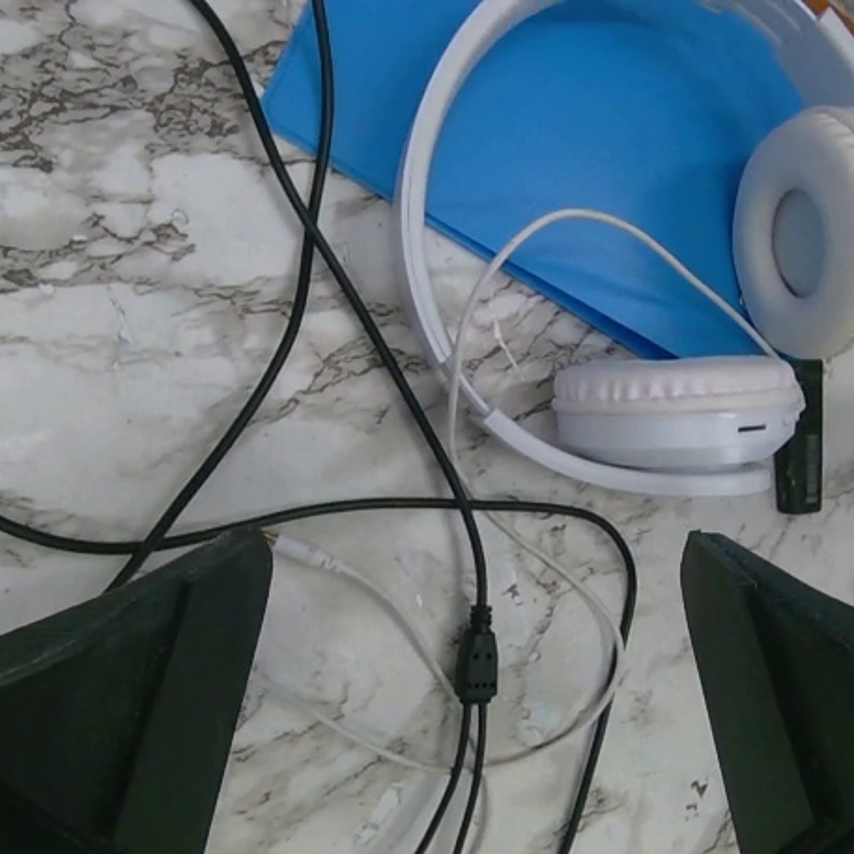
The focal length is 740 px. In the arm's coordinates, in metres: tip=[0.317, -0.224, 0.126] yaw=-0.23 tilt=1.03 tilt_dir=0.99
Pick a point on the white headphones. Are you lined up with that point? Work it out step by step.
White headphones: at (843, 210)
Going straight down, the gripper lands at: (321, 532)
Gap right in the image ≈ 0.153 m
Gap up in the image ≈ 0.110 m
Image right, in the arm's axes = (cos(yaw), sin(yaw)) = (cos(-0.23), sin(-0.23)) = (0.974, -0.228)
Image up, in the arm's axes = (-sin(yaw), cos(yaw)) = (0.228, 0.974)
Move = gap right × image right + gap up × image up = 0.153 × (0.974, -0.228) + 0.110 × (0.228, 0.974) = (0.174, 0.072) m
New position = tip + move = (0.317, -0.224) + (0.174, 0.072) = (0.491, -0.152) m
Distance to move = √(0.174² + 0.072²) = 0.188 m
Lined up (within 0.02 m)? 0.188 ≥ 0.02, so no
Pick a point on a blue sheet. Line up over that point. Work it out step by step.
Blue sheet: at (623, 107)
Going straight down, the gripper lands at: (321, 532)
Gap right in the image ≈ 0.115 m
Gap up in the image ≈ 0.170 m
Image right, in the arm's axes = (cos(yaw), sin(yaw)) = (cos(-0.23), sin(-0.23)) = (0.974, -0.228)
Image up, in the arm's axes = (-sin(yaw), cos(yaw)) = (0.228, 0.974)
Move = gap right × image right + gap up × image up = 0.115 × (0.974, -0.228) + 0.170 × (0.228, 0.974) = (0.151, 0.139) m
New position = tip + move = (0.317, -0.224) + (0.151, 0.139) = (0.468, -0.085) m
Distance to move = √(0.151² + 0.139²) = 0.205 m
Already lined up (within 0.02 m)? 0.205 ≥ 0.02, so no
